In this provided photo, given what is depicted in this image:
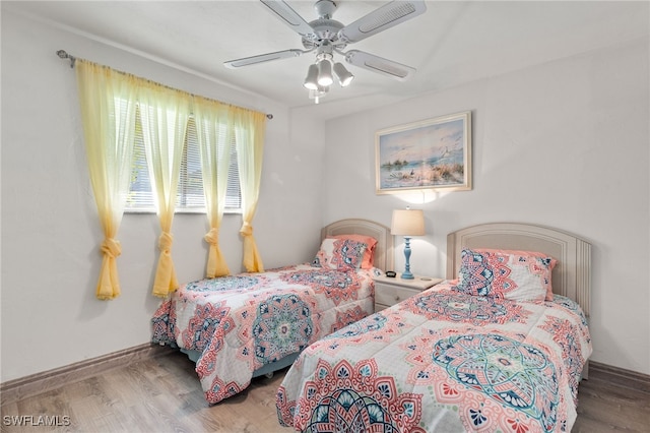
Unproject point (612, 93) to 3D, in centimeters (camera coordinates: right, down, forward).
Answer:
(215, -92, 239)

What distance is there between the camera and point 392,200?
3.58m

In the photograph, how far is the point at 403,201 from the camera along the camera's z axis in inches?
138

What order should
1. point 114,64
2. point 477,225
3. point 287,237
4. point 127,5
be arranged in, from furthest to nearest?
point 287,237 → point 477,225 → point 114,64 → point 127,5

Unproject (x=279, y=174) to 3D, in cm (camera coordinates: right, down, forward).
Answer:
(-53, -49, 373)

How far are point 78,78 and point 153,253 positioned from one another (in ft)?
4.58

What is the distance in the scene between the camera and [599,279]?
95.3 inches

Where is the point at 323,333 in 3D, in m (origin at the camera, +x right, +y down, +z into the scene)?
(-0.01, 0.97, 2.65)

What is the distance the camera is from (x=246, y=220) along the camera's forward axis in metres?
3.30

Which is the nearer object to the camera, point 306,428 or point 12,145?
point 306,428

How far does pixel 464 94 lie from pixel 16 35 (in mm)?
3497

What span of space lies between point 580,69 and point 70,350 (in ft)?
14.4

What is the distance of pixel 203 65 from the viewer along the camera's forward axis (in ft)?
9.09

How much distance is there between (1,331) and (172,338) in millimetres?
1048

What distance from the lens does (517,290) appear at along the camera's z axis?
231 cm

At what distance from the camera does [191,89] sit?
2938 mm

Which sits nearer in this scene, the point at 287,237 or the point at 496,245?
the point at 496,245

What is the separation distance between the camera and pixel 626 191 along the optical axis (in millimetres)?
2322

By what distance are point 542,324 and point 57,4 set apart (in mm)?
3537

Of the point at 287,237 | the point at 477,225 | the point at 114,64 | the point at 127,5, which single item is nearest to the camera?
the point at 127,5

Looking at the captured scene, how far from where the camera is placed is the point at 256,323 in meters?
2.22

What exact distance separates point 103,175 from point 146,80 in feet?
2.81

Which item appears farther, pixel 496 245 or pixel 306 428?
pixel 496 245
